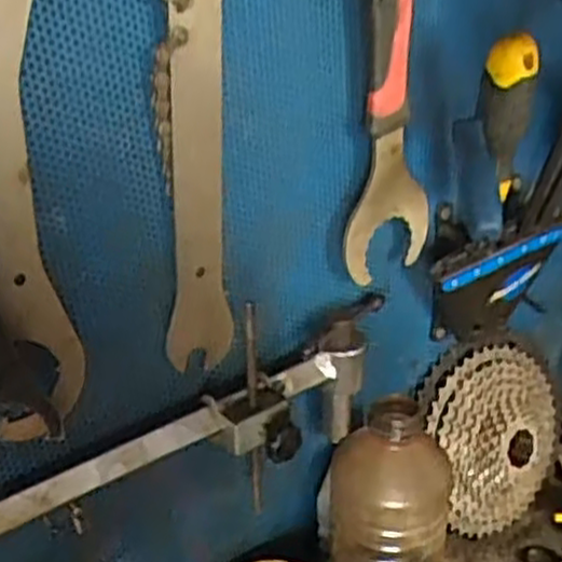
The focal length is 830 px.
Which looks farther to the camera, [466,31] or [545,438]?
[545,438]

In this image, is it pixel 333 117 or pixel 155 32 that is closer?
pixel 155 32

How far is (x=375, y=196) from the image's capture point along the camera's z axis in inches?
22.00

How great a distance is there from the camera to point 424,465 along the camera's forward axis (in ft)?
1.599

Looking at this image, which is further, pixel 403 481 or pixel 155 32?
pixel 403 481

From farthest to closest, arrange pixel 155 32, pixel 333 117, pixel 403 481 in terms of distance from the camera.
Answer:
pixel 333 117, pixel 403 481, pixel 155 32

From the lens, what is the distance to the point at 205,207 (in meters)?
0.490

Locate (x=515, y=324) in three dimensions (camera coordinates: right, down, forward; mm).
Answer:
(208, 41, 758)

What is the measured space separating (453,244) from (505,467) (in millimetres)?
201

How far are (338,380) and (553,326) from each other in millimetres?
284

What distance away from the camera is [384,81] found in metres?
0.536

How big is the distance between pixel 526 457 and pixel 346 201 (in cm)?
29.2

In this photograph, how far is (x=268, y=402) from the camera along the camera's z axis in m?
0.517

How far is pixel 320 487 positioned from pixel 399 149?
0.252m

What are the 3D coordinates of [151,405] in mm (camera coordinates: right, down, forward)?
(-80, 77, 503)

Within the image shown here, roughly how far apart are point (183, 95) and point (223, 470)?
10.56 inches

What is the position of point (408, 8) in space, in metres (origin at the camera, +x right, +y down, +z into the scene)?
(0.072, -0.156, 0.512)

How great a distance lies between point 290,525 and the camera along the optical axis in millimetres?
628

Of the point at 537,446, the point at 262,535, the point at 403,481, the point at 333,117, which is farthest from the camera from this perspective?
the point at 537,446

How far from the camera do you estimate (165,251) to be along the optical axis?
481mm

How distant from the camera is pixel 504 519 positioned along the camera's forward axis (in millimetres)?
725

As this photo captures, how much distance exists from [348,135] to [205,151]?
0.126 meters

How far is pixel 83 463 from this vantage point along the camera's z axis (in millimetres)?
481
